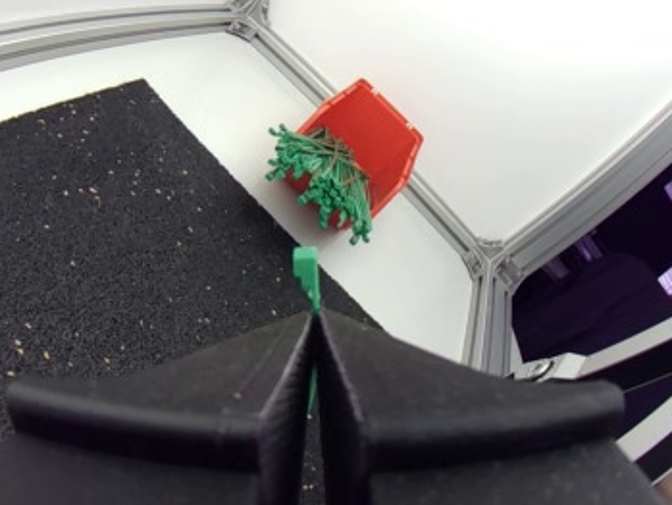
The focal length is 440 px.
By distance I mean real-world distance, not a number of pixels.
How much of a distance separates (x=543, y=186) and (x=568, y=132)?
11.6 centimetres

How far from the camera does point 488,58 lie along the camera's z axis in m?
0.69

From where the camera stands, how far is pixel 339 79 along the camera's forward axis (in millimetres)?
794

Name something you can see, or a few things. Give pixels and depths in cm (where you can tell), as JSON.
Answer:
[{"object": "red box", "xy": [378, 132], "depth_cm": 68.7}, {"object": "green cable tie", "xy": [305, 274]}]

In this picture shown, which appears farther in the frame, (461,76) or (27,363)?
(461,76)

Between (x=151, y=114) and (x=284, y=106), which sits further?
(x=284, y=106)

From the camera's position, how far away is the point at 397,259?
2.211 ft

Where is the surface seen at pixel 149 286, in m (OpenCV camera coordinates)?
(-0.158, 0.032, 0.348)

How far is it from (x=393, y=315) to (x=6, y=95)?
54.3 centimetres

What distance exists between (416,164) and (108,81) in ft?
1.90

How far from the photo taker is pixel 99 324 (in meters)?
0.30

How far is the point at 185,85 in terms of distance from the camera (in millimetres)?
557

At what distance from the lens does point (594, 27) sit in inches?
23.44

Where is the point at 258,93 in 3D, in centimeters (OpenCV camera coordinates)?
(-12.7, -26.2, 68.2)

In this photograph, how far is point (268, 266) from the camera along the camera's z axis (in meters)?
0.46

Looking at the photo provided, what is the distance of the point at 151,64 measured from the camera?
527 millimetres

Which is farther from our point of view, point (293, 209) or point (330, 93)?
point (330, 93)

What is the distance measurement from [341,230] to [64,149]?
0.38 m
